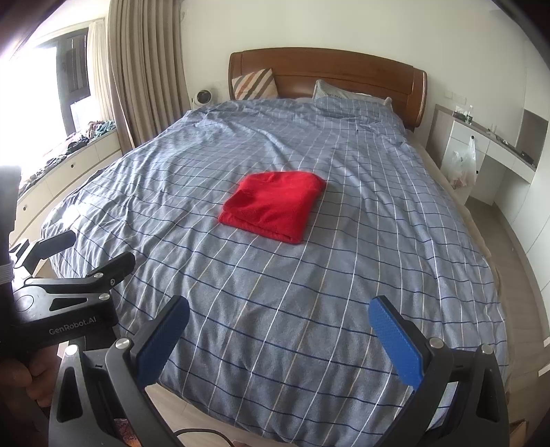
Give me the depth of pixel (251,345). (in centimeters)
26.1cm.
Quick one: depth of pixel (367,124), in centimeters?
110.6cm.
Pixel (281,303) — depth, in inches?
11.8in.
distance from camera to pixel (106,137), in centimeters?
141.2cm.
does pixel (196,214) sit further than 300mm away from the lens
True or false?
True.
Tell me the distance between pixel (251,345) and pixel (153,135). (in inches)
90.9in.
